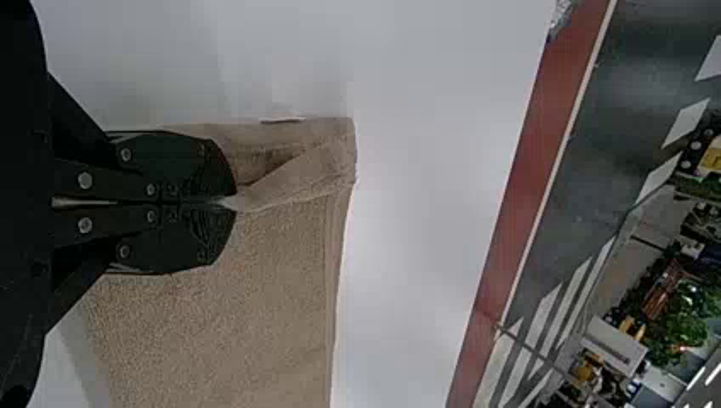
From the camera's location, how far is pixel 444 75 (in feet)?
0.99

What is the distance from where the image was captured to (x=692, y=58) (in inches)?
168.05

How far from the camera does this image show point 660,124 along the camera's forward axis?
4534 millimetres

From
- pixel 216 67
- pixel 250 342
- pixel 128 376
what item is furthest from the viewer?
pixel 250 342

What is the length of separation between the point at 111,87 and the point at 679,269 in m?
12.94

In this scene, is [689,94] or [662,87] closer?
[662,87]

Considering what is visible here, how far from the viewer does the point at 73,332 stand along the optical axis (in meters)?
0.20

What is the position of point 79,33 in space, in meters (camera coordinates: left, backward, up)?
(0.114, -0.148, 0.069)

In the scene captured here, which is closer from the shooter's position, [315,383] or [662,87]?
[315,383]

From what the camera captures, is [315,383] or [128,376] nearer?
[128,376]

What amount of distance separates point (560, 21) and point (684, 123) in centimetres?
548.3

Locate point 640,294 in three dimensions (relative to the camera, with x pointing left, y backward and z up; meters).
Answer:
(-6.808, -8.876, -2.256)

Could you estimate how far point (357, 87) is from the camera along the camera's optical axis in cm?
25.0

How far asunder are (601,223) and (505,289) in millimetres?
2177

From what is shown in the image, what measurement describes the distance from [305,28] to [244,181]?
9.6cm

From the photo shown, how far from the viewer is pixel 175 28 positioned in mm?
169

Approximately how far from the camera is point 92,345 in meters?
0.21

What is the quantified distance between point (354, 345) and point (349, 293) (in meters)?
0.08

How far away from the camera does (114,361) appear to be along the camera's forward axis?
218mm

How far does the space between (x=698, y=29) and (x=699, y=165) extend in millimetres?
3961

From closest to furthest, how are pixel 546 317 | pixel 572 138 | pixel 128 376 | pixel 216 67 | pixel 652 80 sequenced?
pixel 216 67, pixel 128 376, pixel 572 138, pixel 652 80, pixel 546 317

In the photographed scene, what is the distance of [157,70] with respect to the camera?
0.560 ft

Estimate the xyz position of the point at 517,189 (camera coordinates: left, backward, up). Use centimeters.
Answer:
(-111.3, -260.3, 9.1)
